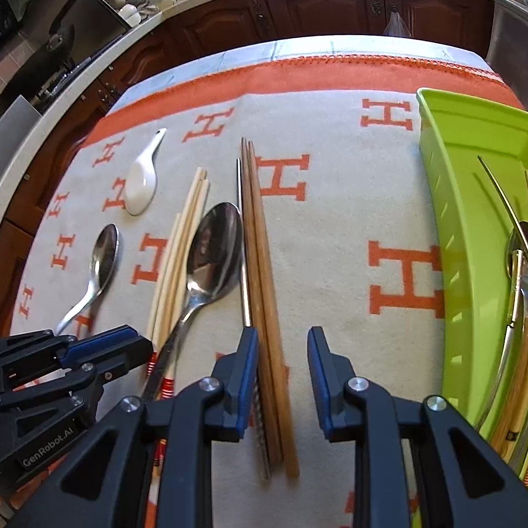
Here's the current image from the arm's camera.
Operator: If a grasp were aimed at the exact centre of this view, on which side of the gripper would the green tray at pixel x=470, y=151 be, right or left?
Robot: right
Operator: If x were measured leftward from the right edge, which of the green tray at pixel x=470, y=151 and the image centre would have the higher x, the centre or the object?
Robot: the centre
